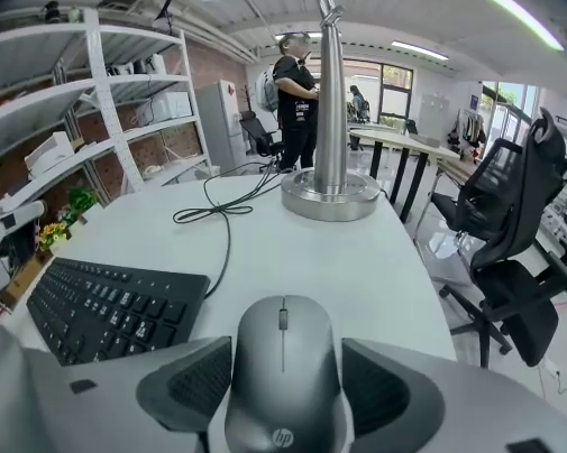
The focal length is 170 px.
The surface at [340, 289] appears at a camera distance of 6 in.
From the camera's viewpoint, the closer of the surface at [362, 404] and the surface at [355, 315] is the surface at [362, 404].
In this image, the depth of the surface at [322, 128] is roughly 8 in.
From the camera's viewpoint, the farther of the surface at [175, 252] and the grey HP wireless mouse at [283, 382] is the surface at [175, 252].
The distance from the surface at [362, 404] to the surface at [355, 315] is 3 in.
